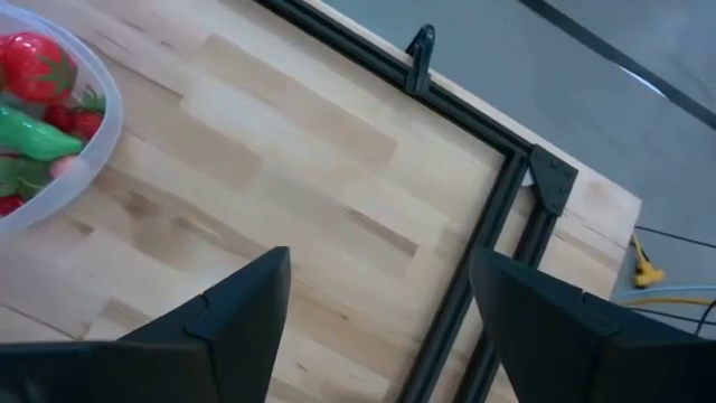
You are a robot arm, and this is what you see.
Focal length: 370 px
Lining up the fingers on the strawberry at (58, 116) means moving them 26 cm to the left and 2 cm up.
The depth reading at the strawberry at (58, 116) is 30 cm.
